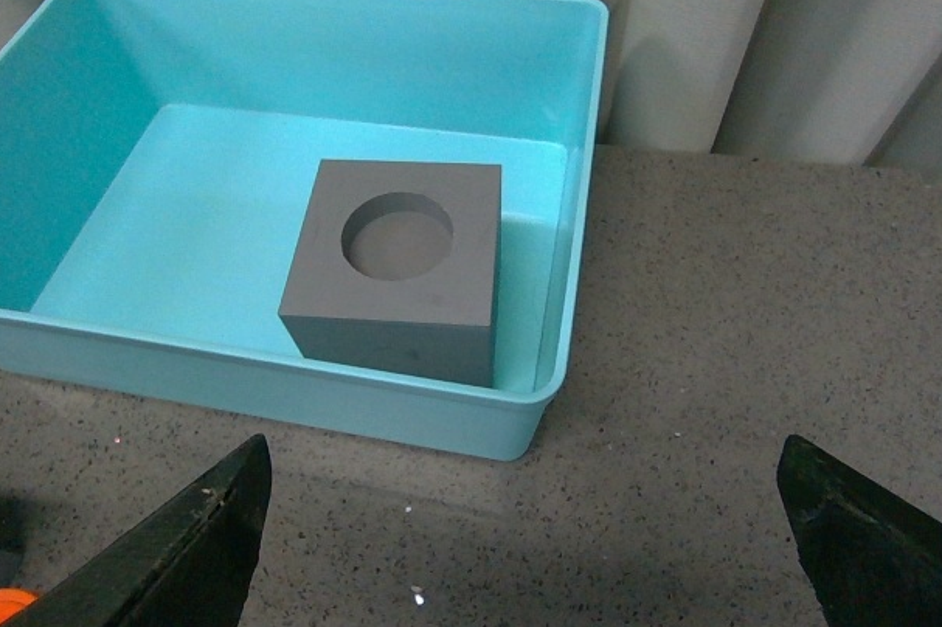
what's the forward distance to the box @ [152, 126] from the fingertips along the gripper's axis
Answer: 37.1 centimetres
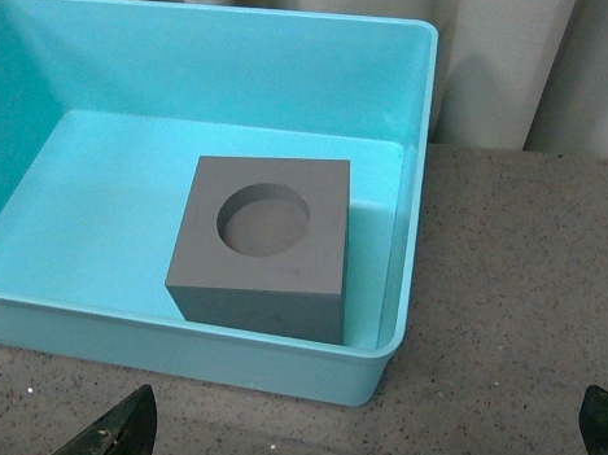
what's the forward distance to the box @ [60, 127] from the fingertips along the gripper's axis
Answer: 37.3 centimetres
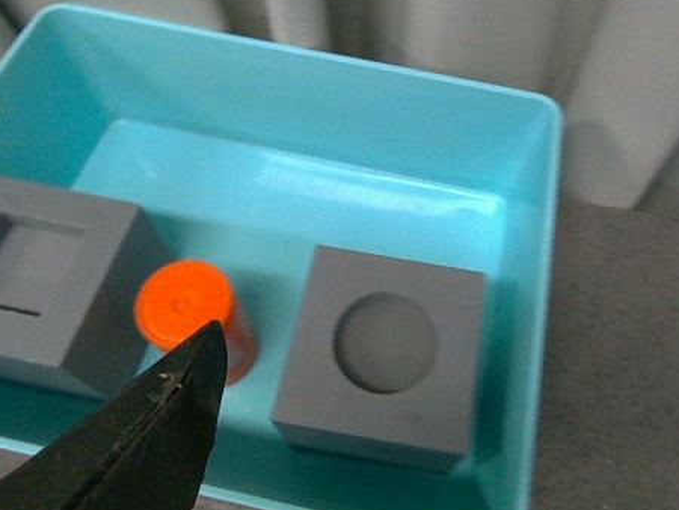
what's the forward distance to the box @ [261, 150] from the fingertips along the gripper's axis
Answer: 32.0 centimetres
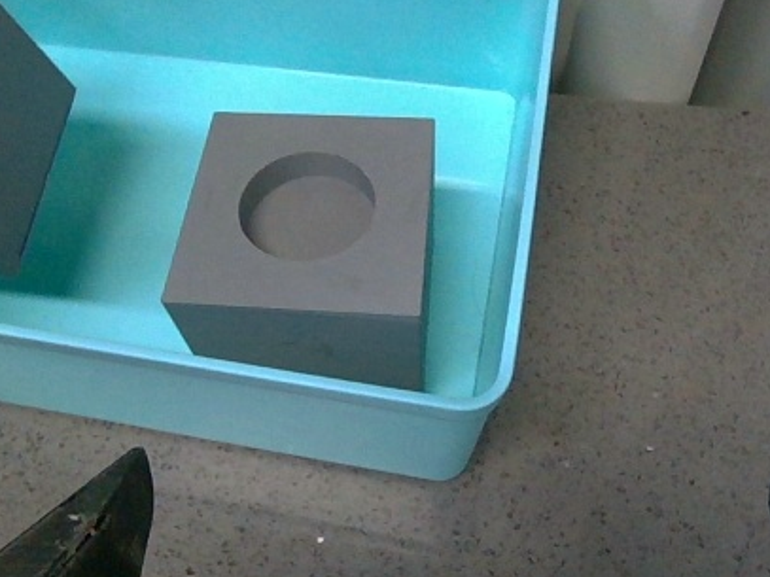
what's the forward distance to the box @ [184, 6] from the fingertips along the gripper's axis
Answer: 35.3 centimetres
